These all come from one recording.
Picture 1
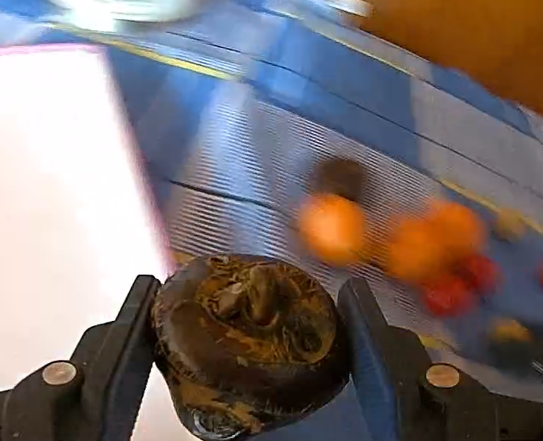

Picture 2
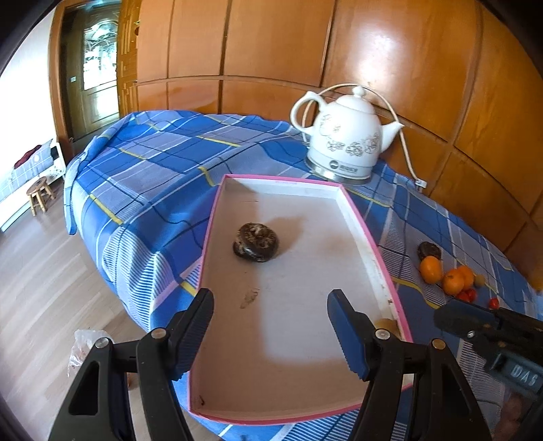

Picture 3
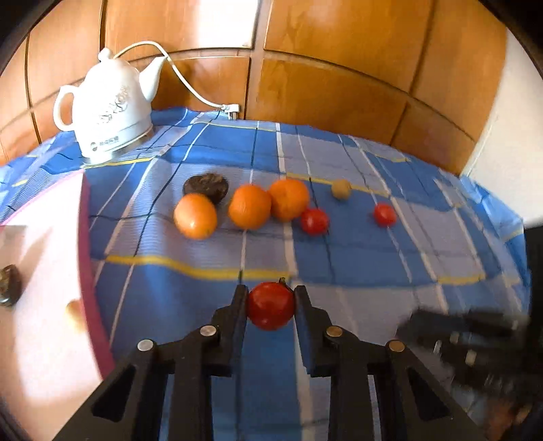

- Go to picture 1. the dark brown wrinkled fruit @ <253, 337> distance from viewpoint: 94 millimetres
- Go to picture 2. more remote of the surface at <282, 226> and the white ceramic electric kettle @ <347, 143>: the white ceramic electric kettle @ <347, 143>
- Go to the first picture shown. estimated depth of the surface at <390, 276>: 262 millimetres
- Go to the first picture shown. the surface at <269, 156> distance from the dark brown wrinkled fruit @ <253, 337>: 210 millimetres
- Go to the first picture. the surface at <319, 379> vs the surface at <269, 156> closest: the surface at <319, 379>
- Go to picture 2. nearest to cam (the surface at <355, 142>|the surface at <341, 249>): the surface at <341, 249>
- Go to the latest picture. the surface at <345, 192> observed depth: 236 millimetres
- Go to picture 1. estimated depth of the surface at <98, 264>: 208 millimetres
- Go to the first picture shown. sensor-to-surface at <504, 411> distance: 72 millimetres
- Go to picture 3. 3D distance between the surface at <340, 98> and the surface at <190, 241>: 444 millimetres
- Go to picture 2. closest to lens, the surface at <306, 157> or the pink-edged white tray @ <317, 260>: the pink-edged white tray @ <317, 260>
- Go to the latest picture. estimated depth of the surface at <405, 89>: 334 millimetres
